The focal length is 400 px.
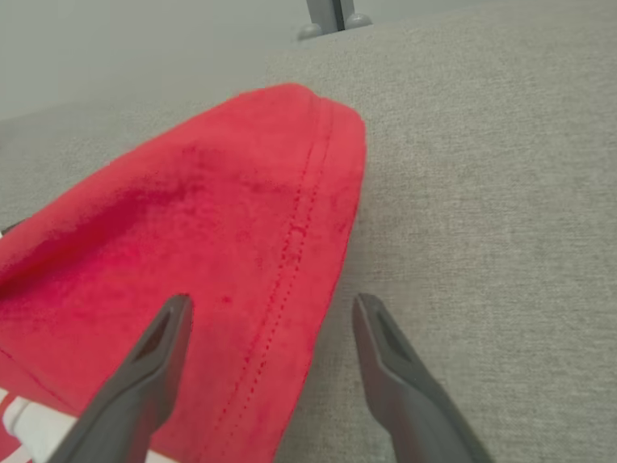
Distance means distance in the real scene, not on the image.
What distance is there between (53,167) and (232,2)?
43.5 centimetres

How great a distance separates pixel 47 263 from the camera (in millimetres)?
127

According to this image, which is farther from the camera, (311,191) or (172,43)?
(172,43)

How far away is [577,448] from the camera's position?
0.376 feet

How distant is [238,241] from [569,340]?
0.365 ft

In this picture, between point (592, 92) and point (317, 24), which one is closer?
point (592, 92)

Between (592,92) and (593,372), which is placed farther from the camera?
(592,92)

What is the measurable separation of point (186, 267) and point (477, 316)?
4.02 inches

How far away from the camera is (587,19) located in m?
0.255

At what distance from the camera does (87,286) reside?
12.5cm

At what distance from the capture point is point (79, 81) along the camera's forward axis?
723mm

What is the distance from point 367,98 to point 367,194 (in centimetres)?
7.8

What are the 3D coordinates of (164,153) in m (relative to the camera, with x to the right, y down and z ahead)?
(-0.045, -0.024, 0.122)

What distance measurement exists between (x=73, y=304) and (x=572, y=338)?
0.164 m

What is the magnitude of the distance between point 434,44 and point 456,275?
179mm

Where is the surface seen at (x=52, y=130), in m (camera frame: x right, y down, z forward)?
(-0.229, -0.091, 0.343)

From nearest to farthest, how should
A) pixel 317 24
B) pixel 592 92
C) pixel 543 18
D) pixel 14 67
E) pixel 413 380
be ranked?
pixel 413 380 < pixel 592 92 < pixel 543 18 < pixel 317 24 < pixel 14 67

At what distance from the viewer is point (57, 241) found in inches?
4.87

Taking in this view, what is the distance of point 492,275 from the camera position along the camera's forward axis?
153 millimetres

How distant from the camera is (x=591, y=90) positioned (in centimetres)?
20.8

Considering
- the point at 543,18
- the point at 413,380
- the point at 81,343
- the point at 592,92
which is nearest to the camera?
the point at 413,380

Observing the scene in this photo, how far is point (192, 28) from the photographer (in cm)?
63.8

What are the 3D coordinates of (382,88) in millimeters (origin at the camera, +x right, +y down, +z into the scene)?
(42, -83, 247)
